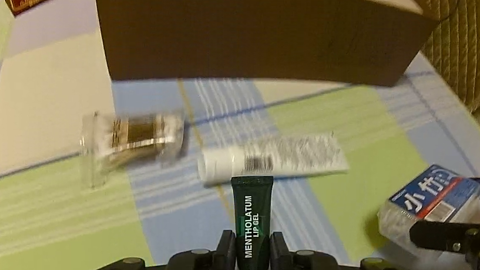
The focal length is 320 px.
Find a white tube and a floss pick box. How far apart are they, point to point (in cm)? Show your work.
White tube: at (273, 158), depth ≈ 24.8 cm
Floss pick box: at (431, 202), depth ≈ 19.0 cm
Gap in the image plane ≈ 11.1 cm
Depth gap = 24.8 − 19.0 = 5.8 cm
Distance = √(gap in the image plane² + depth gap²) = √(11.1² + 5.8²) = 12.5 cm
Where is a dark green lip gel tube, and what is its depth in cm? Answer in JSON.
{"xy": [253, 222], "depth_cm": 12.7}
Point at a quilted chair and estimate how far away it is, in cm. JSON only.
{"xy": [478, 14], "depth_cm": 58.4}
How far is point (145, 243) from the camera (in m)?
0.211
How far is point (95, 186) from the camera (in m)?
0.224
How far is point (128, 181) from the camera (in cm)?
23.3
